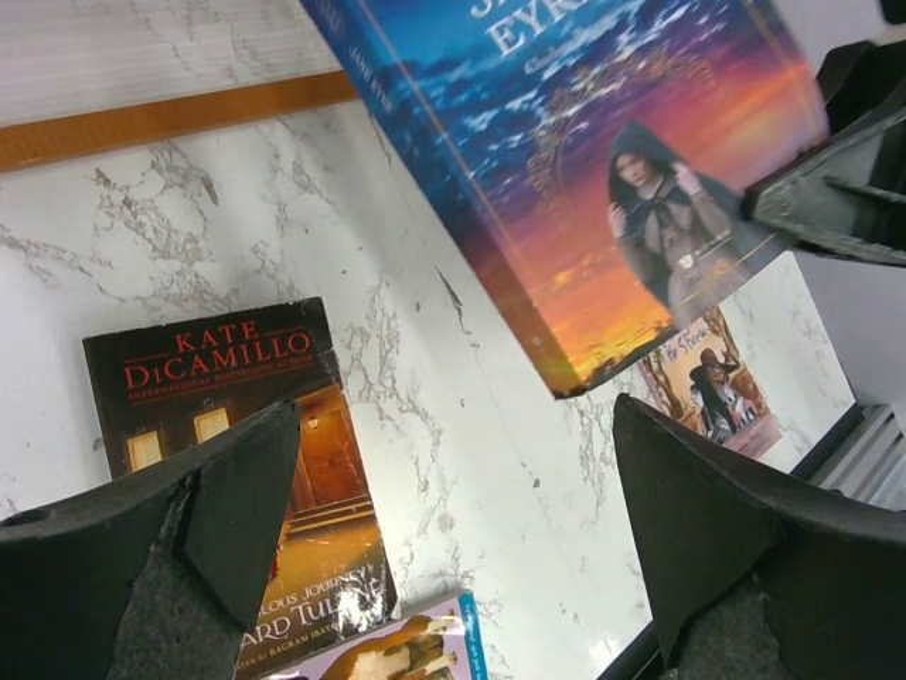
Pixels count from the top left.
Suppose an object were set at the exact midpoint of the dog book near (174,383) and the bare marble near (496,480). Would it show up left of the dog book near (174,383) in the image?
No.

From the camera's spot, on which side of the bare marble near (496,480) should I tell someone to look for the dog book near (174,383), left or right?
Left.

